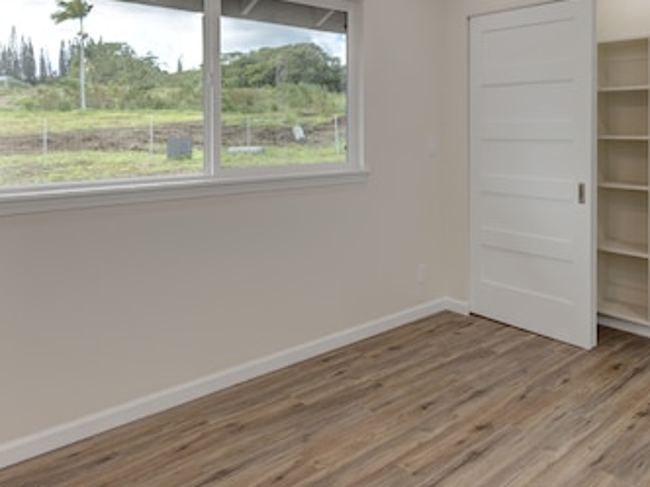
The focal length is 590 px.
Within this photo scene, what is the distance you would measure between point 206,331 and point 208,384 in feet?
0.91

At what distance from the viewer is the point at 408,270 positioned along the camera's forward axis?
164 inches

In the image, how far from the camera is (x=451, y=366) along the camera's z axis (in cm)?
344

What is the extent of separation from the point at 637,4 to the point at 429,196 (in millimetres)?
1923

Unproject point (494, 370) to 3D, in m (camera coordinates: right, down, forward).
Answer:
(0.98, 0.73, 3.34)

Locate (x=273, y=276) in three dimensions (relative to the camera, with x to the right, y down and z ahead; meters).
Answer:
(-0.27, 0.18, 3.50)

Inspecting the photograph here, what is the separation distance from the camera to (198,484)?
8.37 feet

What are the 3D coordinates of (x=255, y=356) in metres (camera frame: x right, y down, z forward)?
(-0.36, 0.62, 3.50)

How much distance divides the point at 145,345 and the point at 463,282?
2217mm

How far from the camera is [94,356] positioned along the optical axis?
9.77 ft

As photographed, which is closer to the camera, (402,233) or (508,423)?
(508,423)

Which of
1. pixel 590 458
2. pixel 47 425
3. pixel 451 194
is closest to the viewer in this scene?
pixel 590 458

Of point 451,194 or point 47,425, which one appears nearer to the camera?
point 47,425

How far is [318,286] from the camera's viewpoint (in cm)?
370

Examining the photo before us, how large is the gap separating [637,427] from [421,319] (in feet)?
5.98

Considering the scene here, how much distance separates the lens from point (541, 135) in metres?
3.57

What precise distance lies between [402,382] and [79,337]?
159 centimetres

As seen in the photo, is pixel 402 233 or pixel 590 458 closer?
pixel 590 458

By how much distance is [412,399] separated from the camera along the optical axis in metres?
3.08

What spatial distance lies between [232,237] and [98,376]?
88 cm

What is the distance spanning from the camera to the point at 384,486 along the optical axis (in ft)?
7.90

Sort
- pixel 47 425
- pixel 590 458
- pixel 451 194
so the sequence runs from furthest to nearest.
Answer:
pixel 451 194, pixel 47 425, pixel 590 458

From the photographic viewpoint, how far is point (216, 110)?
3252 mm
